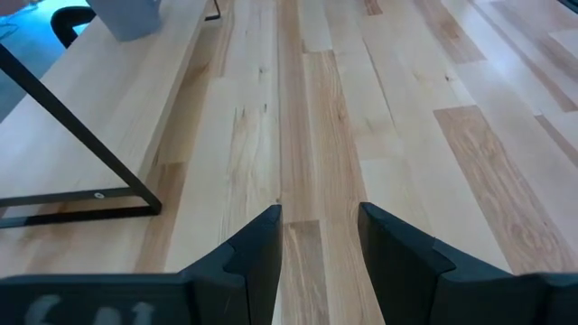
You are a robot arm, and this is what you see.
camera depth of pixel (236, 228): 255 mm.
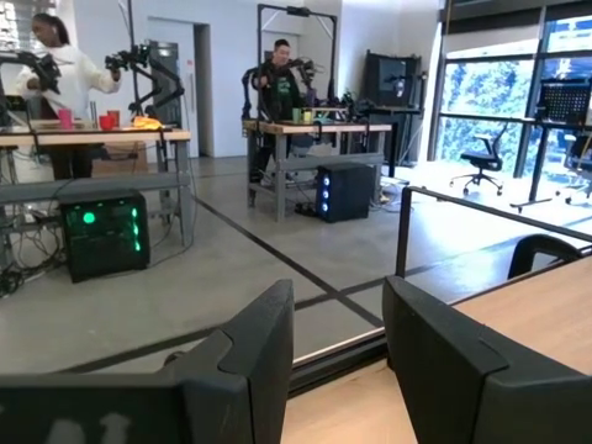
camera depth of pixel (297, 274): 2580 mm.
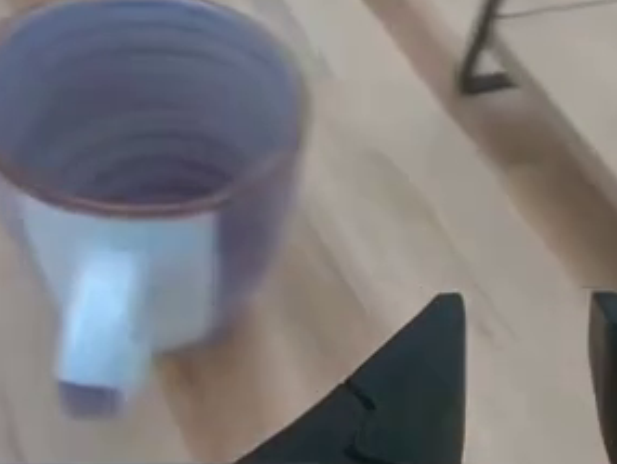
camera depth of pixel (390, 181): 329 mm.
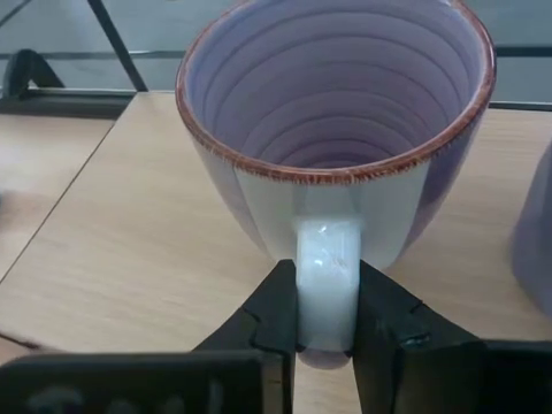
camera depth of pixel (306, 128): 155 mm.
